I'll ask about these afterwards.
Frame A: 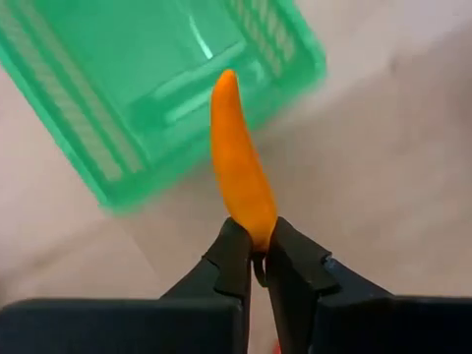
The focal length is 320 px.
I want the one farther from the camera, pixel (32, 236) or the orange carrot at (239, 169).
pixel (32, 236)

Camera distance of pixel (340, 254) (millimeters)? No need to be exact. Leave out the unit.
192

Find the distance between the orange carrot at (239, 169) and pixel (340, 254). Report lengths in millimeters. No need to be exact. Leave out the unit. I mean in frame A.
125

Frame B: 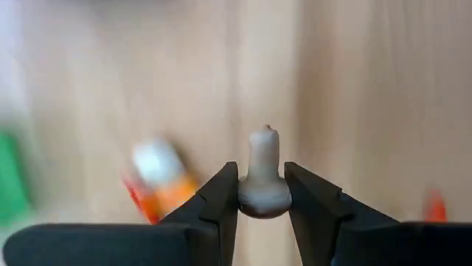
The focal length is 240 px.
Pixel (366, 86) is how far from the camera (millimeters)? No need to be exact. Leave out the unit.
161

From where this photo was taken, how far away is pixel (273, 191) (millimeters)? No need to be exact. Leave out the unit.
89

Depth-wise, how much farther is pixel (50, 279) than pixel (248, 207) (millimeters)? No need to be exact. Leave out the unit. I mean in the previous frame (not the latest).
108

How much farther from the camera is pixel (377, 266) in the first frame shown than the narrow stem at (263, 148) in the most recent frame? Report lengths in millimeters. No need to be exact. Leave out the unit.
98

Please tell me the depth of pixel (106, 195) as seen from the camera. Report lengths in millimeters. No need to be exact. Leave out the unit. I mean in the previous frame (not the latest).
135

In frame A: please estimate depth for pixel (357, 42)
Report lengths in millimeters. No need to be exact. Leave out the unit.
176

